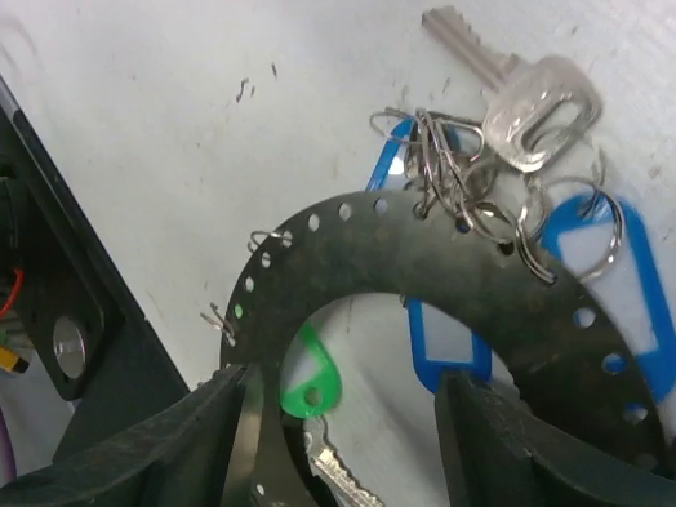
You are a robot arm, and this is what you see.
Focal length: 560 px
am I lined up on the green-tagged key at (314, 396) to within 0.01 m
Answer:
No.
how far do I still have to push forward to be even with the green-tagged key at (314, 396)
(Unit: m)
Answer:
0.014
